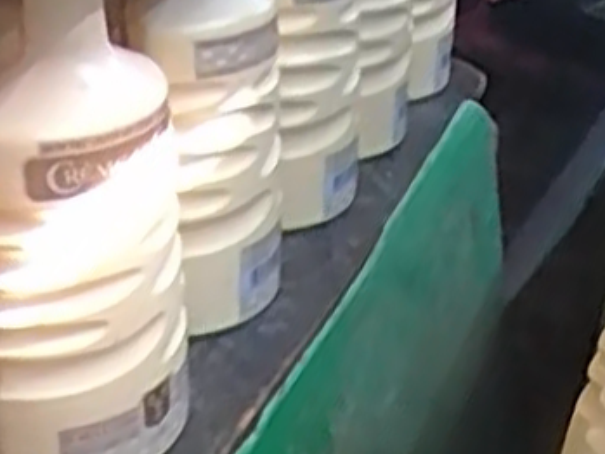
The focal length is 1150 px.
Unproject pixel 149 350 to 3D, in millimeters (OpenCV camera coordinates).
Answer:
(-63, 51, 483)

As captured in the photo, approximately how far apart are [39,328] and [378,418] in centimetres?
30.0

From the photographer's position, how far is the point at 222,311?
23.38 inches

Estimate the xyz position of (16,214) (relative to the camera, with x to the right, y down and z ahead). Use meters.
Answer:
(-0.104, -0.005, 0.424)

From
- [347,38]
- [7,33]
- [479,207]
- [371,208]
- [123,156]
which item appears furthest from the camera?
[479,207]

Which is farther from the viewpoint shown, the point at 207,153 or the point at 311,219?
the point at 311,219

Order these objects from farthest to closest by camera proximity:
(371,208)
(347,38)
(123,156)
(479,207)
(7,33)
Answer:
(479,207) > (371,208) > (347,38) > (7,33) > (123,156)

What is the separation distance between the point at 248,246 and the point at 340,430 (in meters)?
0.123

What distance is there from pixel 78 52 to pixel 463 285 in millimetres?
447

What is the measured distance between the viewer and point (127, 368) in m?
0.475

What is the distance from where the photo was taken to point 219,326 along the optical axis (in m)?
0.598

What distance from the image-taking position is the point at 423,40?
2.579ft

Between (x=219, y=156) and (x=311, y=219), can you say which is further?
(x=311, y=219)

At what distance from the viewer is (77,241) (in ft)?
1.427

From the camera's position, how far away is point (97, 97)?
1.419 feet

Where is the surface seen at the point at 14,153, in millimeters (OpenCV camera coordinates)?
(-103, -26, 416)

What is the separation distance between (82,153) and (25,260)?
4.7 cm

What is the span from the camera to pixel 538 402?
85.4 cm

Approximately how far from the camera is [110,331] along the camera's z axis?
0.463 meters

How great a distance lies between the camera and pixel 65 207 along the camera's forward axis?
427 millimetres

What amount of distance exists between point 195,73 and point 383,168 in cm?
24.6

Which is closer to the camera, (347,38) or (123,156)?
(123,156)
